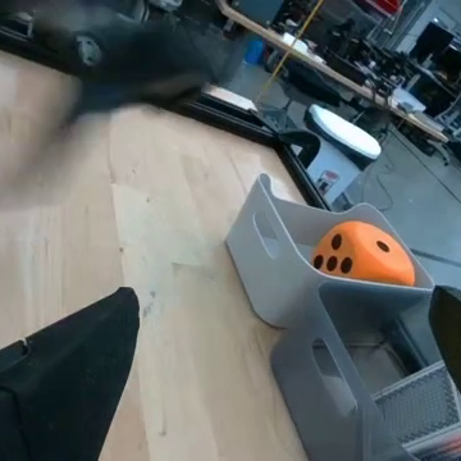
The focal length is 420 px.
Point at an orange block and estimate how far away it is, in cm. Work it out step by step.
Position in the image: (360, 254)
Opposite edges: (319, 244), (409, 258)
Span in the image = sqrt((409 - 319)^2 + (258 - 244)^2) = 91 px
True span ≈ 9.4 cm
Depth = focal length * true span / span in the image = 420 * 9.4 / 91 = 43.4 cm
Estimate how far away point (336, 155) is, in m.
2.091
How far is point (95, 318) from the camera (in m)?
0.085
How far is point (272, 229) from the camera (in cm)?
36.9
